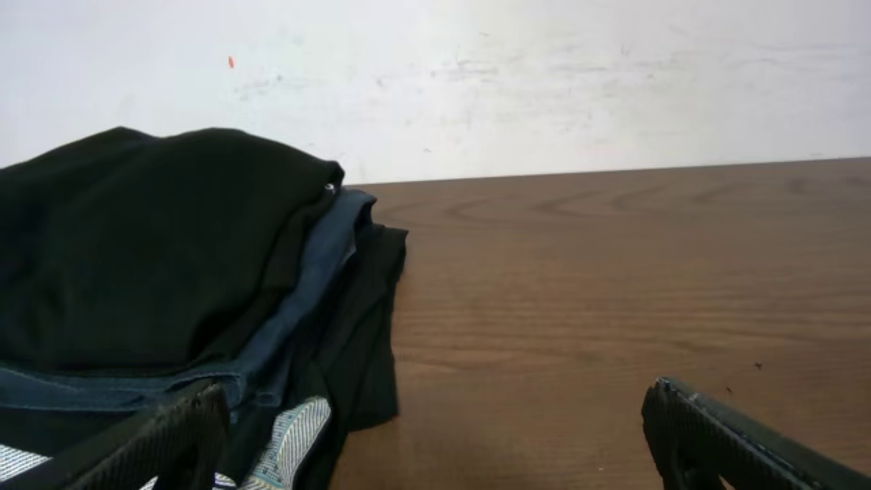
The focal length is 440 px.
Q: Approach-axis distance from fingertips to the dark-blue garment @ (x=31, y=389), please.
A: 9.1 cm
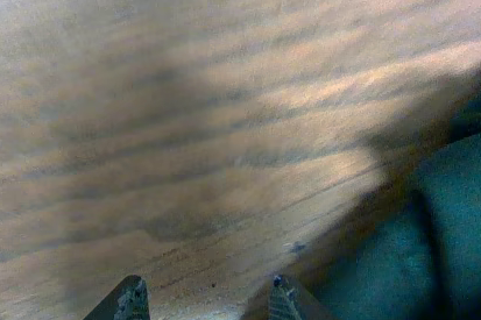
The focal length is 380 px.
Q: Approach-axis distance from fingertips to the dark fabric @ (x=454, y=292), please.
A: 2.3 cm
